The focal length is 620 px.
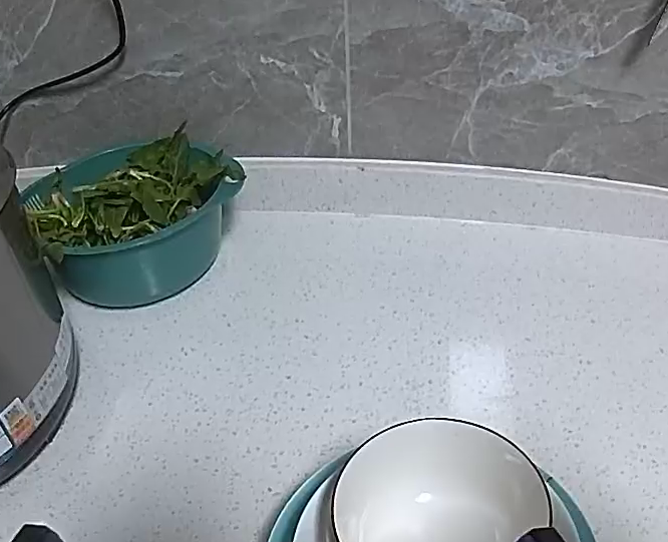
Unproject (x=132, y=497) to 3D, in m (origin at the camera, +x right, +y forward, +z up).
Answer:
(-0.148, 0.414, -0.164)

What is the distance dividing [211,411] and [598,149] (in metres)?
0.49

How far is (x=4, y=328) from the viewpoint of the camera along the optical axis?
0.38m

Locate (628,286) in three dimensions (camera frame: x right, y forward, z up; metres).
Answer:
(0.313, 0.607, -0.006)

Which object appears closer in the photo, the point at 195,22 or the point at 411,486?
the point at 411,486

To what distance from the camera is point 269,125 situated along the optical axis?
0.65 metres

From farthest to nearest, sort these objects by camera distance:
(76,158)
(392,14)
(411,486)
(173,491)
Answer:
(76,158)
(392,14)
(173,491)
(411,486)

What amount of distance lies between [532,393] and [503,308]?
10.6 cm

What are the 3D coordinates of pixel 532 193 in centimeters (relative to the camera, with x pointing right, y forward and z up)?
(22.0, 66.2, 9.1)

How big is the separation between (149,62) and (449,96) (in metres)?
0.31

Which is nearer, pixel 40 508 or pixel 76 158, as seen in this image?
pixel 40 508

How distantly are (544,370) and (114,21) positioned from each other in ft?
1.76

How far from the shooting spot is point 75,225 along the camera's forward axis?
56.3cm

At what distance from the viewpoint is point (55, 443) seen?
0.45m

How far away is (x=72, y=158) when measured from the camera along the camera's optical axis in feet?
2.24

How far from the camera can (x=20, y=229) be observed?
396 millimetres

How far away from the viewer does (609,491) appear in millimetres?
416

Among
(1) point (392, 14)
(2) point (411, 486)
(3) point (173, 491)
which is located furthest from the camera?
(1) point (392, 14)

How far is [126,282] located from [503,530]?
39.3 centimetres

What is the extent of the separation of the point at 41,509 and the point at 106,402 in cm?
11.2

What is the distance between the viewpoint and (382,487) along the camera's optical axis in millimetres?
328

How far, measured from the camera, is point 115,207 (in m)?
0.56
